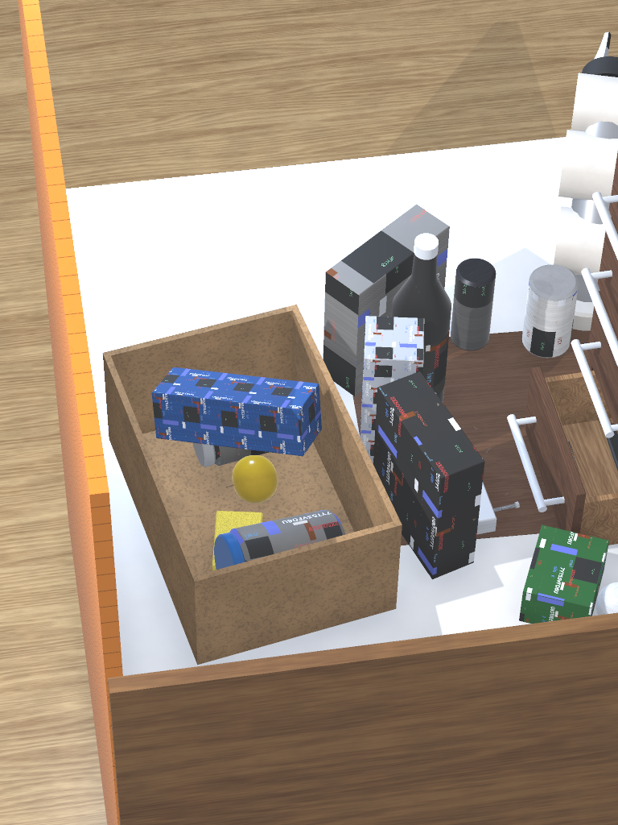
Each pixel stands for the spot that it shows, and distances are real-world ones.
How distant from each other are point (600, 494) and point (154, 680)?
782mm

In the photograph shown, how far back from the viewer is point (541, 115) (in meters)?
4.796

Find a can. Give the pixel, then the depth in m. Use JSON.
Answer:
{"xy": [550, 310], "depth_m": 3.230}

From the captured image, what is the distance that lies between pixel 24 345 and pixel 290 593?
5.154 feet

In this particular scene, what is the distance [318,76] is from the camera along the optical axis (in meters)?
4.861

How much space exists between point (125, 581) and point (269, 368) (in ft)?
1.163

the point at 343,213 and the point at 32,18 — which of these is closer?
the point at 32,18

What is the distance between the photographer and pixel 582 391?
10.395ft

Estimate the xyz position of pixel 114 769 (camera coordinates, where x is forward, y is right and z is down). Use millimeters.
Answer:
(2864, -229, 420)

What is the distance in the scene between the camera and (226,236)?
3.448 metres

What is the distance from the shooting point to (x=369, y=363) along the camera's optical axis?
3.032 m

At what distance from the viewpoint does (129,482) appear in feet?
10.243

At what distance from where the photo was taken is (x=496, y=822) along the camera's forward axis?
115.57 inches

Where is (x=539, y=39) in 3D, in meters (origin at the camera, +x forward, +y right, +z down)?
(4.943, 0.469, -0.757)

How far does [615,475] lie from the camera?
3.159 meters

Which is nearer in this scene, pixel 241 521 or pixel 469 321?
pixel 241 521

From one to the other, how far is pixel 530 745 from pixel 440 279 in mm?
719

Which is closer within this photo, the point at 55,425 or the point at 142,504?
the point at 142,504
